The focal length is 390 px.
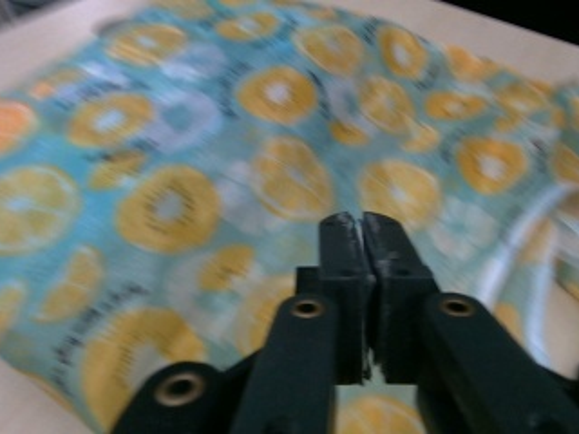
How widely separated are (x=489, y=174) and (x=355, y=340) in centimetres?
21.2

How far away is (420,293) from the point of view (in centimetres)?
7.5

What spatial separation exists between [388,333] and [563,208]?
0.249m

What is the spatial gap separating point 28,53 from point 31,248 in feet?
0.888

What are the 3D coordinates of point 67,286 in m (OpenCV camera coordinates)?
(-0.094, 0.030, 0.175)

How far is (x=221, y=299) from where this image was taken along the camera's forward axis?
192 mm

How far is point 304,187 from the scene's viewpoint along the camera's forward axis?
226mm

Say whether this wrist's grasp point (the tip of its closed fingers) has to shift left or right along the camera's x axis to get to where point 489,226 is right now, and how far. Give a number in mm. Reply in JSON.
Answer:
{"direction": "right", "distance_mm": 100}

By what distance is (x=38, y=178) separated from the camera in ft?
0.666

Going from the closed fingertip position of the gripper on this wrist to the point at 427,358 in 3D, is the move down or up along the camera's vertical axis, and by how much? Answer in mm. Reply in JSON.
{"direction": "down", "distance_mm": 20}

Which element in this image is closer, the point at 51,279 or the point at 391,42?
the point at 51,279

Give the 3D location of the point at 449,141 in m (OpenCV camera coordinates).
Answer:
(0.112, -0.052, 0.263)

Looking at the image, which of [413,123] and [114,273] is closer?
[114,273]

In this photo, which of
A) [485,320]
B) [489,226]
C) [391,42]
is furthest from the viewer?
[391,42]

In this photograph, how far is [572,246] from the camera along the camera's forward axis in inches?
9.43

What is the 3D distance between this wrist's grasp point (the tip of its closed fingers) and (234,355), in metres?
0.099

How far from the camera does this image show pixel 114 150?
212 millimetres

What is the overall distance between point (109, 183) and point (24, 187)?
0.132 feet

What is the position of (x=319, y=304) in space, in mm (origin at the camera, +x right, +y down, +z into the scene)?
(6, 16, 73)

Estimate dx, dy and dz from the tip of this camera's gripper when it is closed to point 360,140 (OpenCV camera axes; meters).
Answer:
(0.027, -0.057, 0.143)

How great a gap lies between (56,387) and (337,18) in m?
0.274

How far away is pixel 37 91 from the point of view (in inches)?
9.53

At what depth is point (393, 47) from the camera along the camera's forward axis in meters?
0.292

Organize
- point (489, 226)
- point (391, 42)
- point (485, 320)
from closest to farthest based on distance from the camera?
point (485, 320), point (489, 226), point (391, 42)

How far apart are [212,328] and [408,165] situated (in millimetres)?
156

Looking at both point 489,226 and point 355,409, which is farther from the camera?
point 489,226

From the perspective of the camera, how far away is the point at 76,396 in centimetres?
16.0
